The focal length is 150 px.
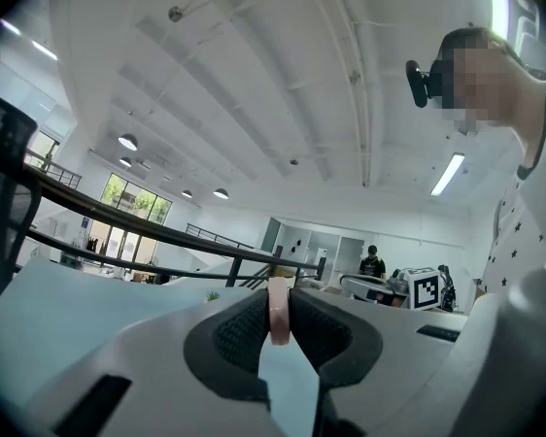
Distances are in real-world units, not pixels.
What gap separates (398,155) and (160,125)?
20.791 feet

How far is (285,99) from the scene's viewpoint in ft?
6.93

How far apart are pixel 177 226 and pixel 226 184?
3.22 meters

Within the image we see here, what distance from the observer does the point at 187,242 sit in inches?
30.77

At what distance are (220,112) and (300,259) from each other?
552.6 cm

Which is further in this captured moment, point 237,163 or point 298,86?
point 237,163

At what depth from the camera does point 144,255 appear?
18.779 feet

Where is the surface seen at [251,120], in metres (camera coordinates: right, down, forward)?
(-0.521, -2.293, 3.048)

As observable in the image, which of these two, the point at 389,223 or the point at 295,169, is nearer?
the point at 389,223

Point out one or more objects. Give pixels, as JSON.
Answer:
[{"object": "small pink round tape measure", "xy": [280, 314]}]

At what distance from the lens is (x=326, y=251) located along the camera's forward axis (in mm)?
5326

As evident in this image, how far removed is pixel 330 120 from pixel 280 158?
2.00m

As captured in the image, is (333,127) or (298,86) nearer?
(298,86)

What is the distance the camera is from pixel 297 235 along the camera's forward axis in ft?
19.69

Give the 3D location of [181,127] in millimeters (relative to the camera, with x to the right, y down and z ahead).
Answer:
(-2699, -2651, 3486)

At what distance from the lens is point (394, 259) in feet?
9.21

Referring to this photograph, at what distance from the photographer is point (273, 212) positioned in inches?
200.16

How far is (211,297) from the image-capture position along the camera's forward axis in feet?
1.79
